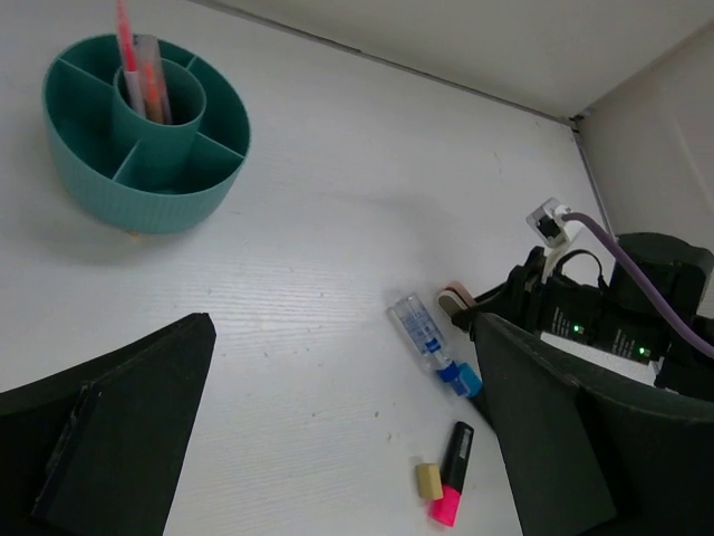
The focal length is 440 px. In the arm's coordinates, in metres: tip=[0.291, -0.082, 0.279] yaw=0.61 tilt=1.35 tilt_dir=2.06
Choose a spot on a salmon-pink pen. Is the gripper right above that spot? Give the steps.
Salmon-pink pen: at (125, 36)
Spot straight below the gripper: (196, 411)
Gap right in the picture ≈ -0.106 m
Gap up in the picture ≈ 0.223 m
Picture right, in the arm's axes = (cos(yaw), sin(yaw)) = (cos(0.61), sin(0.61)) = (0.820, 0.573)
Picture up, in the arm's axes = (-sin(yaw), cos(yaw)) = (-0.573, 0.820)
Move = gap right · picture right + gap up · picture up = -0.106 · (0.820, 0.573) + 0.223 · (-0.573, 0.820) = (-0.215, 0.122) m
Target = tip + move = (0.291, -0.082) + (-0.215, 0.122) = (0.076, 0.040) m
Length of the move = √((-0.215)² + 0.122²) = 0.247 m
Lined up (within 0.02 m)? 0.247 ≥ 0.02, so no
